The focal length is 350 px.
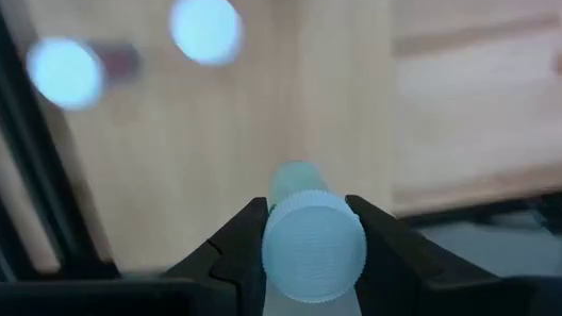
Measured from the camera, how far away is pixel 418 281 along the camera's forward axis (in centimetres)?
6.0

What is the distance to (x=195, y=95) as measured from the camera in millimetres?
201

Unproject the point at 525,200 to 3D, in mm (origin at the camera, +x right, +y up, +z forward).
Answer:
(209, -36, 298)

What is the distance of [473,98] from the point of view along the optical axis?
0.263 metres

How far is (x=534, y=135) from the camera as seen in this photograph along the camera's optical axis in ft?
0.914

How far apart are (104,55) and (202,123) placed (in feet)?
0.231

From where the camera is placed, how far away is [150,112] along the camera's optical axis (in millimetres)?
202

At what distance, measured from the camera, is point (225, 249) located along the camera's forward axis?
71 millimetres

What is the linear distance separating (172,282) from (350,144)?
19.2cm

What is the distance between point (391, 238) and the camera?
7.5cm

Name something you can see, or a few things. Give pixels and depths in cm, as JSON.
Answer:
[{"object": "white ribbed cap", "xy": [313, 248], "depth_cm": 7.8}]

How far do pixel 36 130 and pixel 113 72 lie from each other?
11.7 centimetres

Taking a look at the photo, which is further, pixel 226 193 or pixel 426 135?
pixel 426 135

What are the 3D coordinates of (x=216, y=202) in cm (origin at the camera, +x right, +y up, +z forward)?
(-4.2, -2.9, 22.7)

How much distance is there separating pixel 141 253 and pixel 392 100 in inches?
7.68

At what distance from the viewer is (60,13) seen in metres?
0.178

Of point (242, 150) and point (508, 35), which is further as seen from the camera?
point (508, 35)

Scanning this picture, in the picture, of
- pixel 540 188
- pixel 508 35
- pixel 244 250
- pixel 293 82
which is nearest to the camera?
pixel 244 250
